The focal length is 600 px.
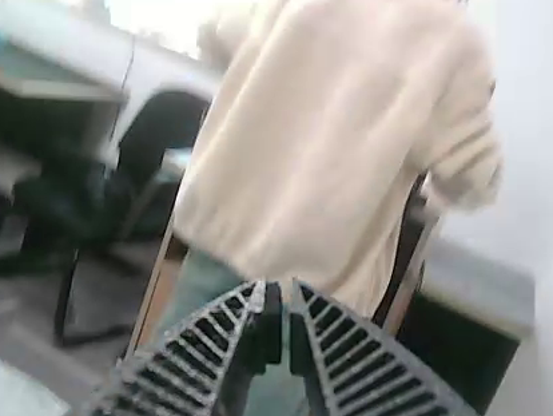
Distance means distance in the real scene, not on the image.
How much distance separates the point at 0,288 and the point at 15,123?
2.197ft

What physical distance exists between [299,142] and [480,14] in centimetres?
118.4

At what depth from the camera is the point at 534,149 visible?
6.109 ft

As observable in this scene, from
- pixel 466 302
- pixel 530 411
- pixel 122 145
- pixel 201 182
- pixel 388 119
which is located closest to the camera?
pixel 388 119

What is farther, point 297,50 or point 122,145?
point 122,145

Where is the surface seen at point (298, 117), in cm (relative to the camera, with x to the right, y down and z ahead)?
(3.6, -14.7, 97.8)

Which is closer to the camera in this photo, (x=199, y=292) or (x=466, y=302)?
(x=199, y=292)

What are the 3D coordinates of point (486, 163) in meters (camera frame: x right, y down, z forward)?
(0.332, -0.069, 0.938)

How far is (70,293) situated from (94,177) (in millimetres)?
420

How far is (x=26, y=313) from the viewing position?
221.3 cm

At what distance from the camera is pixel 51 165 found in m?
2.297

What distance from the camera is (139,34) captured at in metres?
2.451

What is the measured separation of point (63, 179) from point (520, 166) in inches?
62.25

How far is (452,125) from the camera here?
0.918 meters

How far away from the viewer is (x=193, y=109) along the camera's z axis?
2.191 meters

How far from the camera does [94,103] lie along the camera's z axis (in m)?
2.454

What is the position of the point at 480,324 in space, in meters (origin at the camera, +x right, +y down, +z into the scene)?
(0.571, 0.326, 1.681)

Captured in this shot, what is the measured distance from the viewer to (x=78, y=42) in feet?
8.379

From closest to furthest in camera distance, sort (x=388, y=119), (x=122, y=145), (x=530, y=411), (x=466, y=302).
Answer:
(x=388, y=119) < (x=466, y=302) < (x=530, y=411) < (x=122, y=145)

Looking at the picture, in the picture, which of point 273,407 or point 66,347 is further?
point 66,347

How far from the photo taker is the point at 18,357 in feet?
6.506

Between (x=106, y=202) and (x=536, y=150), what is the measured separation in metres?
1.452

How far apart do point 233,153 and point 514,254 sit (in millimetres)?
1264
